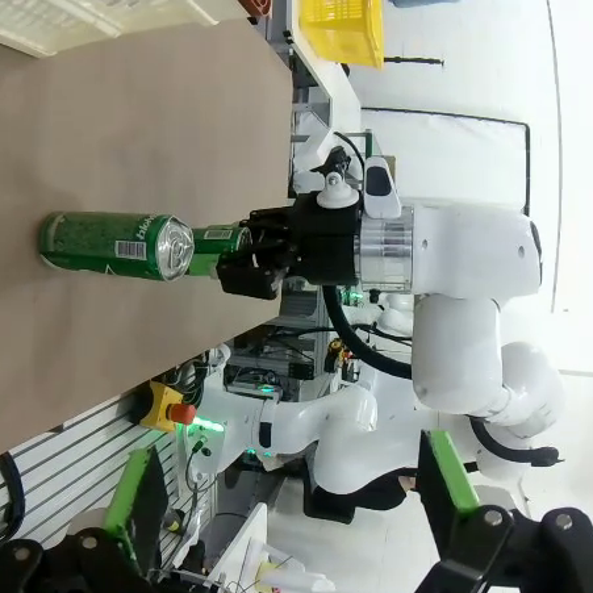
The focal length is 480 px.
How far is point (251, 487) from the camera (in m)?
3.685
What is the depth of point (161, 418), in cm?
80.9
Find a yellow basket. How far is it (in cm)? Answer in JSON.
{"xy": [343, 29], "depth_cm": 106.3}
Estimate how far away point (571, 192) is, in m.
3.515
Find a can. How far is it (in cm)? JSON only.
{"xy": [141, 246], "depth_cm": 34.6}
